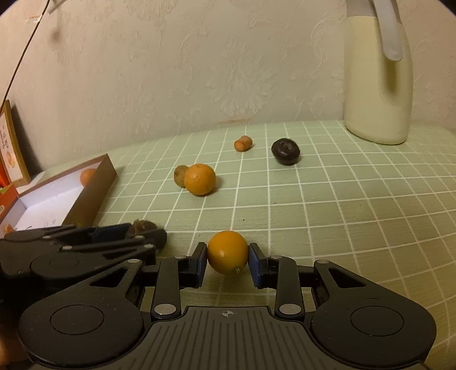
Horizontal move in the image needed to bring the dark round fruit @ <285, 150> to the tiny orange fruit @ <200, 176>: left.
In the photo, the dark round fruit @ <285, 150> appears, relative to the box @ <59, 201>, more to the right.
